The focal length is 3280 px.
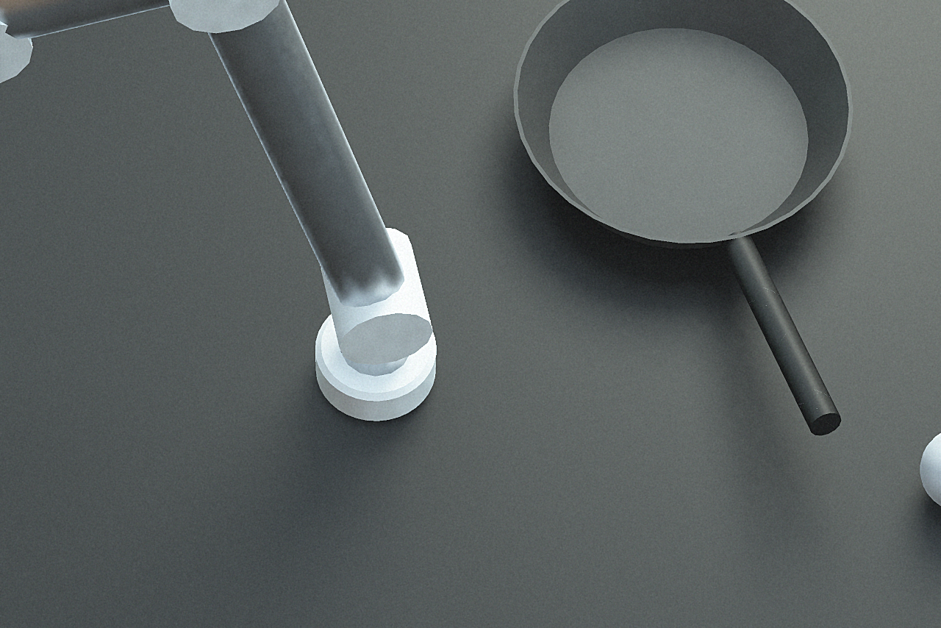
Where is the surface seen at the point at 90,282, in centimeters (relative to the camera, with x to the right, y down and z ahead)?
(-26.4, -2.2, 227.8)

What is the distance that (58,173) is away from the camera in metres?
2.324

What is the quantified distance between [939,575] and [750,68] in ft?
1.382

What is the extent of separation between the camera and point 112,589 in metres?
2.155

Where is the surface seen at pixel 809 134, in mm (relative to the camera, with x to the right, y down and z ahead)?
(242, -128, 2351)

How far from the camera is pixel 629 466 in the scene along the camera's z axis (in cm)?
221.2

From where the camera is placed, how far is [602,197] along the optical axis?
2320mm

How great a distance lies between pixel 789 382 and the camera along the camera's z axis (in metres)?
2.181

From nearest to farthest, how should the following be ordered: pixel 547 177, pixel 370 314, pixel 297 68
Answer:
pixel 297 68
pixel 370 314
pixel 547 177

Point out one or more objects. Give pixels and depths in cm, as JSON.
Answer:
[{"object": "pan", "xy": [692, 134], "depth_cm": 235.0}]

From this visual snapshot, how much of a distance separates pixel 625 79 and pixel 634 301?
7.30 inches

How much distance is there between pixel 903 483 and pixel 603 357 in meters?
0.221

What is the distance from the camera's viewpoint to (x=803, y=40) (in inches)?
92.94

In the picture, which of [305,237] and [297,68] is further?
[305,237]

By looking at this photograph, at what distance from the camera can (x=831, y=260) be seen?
90.62 inches

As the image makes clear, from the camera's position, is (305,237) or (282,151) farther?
(305,237)

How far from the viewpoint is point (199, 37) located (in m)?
2.389

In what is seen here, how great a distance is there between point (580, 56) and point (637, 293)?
0.201m
